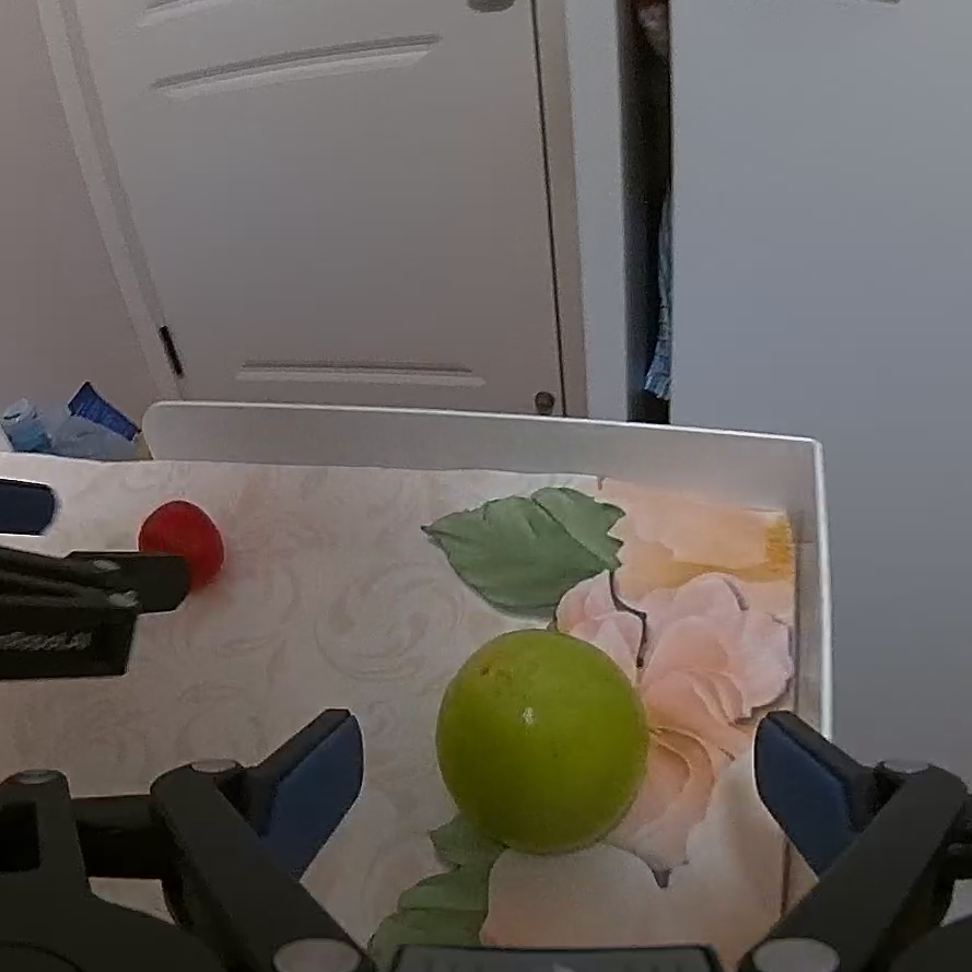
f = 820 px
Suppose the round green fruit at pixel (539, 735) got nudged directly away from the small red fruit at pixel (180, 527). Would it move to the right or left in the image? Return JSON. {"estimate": "right"}
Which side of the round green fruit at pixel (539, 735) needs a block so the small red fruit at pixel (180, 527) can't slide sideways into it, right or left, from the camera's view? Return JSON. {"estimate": "left"}
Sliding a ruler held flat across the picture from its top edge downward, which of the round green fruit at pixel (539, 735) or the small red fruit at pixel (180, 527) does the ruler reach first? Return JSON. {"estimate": "the small red fruit"}
